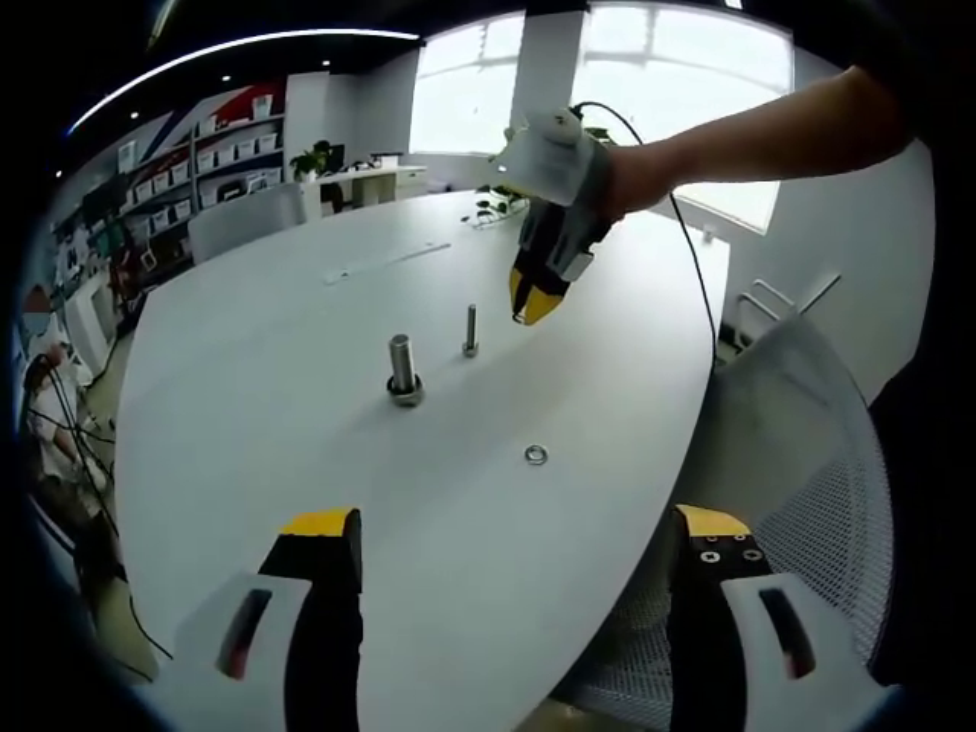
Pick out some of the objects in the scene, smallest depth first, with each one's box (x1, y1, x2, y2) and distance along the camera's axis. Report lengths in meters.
white desk: [116, 192, 711, 732]; 0.242 m
metal bolt: [462, 303, 479, 358]; 0.358 m
black computer monitor: [325, 145, 345, 174]; 2.714 m
white desk: [302, 166, 427, 221]; 2.792 m

